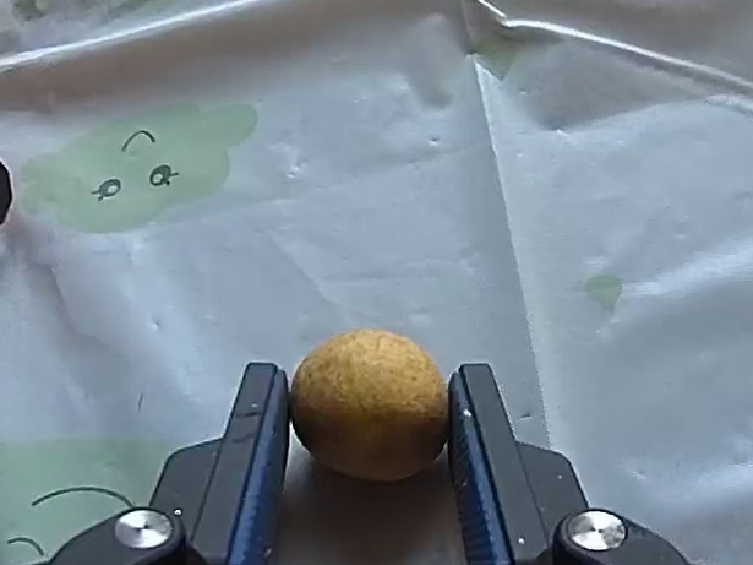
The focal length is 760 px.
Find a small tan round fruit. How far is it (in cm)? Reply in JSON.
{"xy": [366, 397], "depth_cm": 11.1}
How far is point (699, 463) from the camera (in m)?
0.11
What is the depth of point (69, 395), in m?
0.15
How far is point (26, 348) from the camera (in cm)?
15.8
